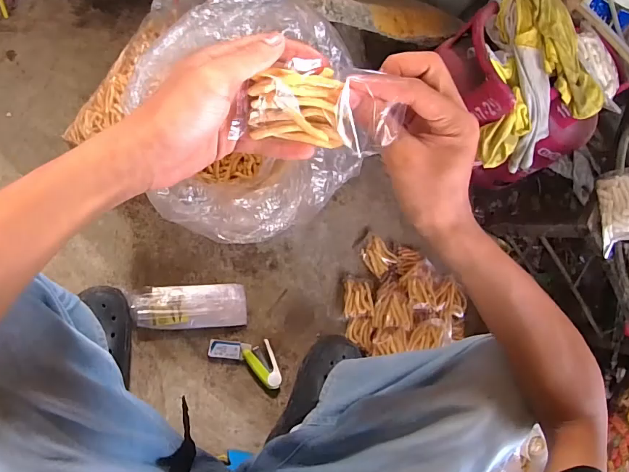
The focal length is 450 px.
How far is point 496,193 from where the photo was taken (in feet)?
3.576

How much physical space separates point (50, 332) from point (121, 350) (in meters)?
0.395

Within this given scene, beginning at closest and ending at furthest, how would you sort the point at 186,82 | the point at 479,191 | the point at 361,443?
the point at 186,82
the point at 361,443
the point at 479,191

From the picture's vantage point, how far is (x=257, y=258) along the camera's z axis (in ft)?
2.652

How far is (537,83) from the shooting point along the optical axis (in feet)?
2.043

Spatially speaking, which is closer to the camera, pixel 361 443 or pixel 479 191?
pixel 361 443

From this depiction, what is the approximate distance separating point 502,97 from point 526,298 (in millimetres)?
392

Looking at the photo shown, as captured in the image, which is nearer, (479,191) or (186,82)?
(186,82)

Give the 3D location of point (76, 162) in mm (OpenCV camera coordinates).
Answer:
(-131, -41, 219)

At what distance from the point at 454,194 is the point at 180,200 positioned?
399 millimetres

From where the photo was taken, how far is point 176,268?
753 millimetres

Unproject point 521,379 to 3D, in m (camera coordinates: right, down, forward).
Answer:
(0.187, 0.123, 0.345)

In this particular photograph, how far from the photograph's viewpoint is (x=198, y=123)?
0.235 m

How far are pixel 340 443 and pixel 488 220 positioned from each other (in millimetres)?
844

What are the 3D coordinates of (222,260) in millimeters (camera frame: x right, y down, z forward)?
(-165, 43, 788)

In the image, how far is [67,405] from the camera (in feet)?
0.948

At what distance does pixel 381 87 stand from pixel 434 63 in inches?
1.95

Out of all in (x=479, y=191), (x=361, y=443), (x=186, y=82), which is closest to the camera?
(x=186, y=82)

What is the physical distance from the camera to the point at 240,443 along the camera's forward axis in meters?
0.725

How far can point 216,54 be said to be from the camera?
25.0 cm

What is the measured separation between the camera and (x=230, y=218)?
64.2 cm

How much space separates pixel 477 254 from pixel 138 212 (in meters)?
0.608
